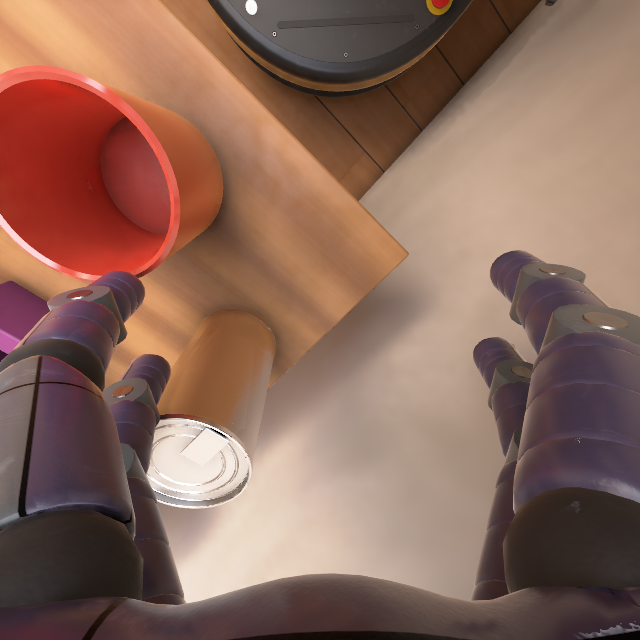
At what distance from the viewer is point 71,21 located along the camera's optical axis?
0.174m

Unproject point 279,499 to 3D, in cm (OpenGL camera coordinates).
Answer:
(-4.0, -17.7, -31.3)

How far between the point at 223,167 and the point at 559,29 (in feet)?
2.263

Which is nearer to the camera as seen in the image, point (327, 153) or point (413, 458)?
point (413, 458)

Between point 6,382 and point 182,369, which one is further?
point 182,369

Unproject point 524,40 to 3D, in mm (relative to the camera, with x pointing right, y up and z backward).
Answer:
(422, 577, -655)

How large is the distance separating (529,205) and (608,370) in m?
0.301

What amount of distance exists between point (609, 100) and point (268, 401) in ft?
1.742

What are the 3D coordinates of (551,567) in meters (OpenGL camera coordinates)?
(0.027, -0.029, -0.037)

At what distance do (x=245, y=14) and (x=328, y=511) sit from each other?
30.46 inches

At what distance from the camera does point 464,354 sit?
245 mm

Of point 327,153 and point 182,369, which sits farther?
point 327,153

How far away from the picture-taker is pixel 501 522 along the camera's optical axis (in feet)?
0.274

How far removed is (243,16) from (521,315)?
0.736 m

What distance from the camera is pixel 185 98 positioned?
190 mm

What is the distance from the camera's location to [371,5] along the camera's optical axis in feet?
1.839

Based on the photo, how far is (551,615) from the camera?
3.0 cm

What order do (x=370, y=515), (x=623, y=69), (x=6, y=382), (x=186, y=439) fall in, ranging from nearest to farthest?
(x=6, y=382)
(x=186, y=439)
(x=370, y=515)
(x=623, y=69)

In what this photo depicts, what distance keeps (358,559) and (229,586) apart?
162 millimetres

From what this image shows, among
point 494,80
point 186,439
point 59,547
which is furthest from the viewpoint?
point 494,80

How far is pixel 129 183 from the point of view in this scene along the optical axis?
20.5cm

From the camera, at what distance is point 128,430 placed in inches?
4.53

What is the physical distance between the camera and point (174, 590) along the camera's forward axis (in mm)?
75
